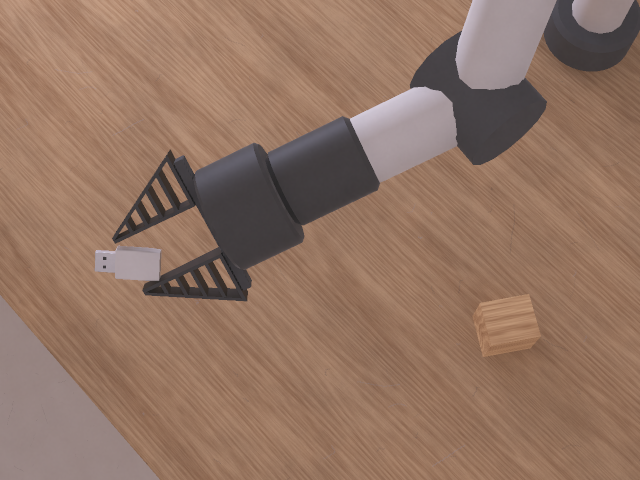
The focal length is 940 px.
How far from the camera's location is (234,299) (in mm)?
552

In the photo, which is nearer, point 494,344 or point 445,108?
point 445,108

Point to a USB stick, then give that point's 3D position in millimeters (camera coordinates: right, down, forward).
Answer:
(130, 263), at (-110, 14, 546)

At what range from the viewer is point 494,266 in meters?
0.68

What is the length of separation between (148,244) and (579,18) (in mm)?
362

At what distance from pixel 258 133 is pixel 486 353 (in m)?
0.24

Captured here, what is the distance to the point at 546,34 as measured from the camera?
0.74m

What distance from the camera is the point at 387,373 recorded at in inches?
25.60

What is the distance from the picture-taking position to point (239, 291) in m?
0.55

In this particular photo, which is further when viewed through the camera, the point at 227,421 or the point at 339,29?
the point at 339,29

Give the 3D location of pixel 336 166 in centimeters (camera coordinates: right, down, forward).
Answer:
(0.9, -4.0, 51.6)

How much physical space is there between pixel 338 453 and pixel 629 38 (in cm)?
37.6

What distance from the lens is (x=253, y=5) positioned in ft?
2.48

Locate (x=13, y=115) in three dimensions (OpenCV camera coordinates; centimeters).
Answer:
(-23.4, -9.5, 71.8)

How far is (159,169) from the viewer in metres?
0.53

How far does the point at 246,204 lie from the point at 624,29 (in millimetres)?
362

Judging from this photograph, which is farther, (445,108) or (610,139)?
(610,139)

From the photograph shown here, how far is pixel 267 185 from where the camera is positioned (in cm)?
51.1
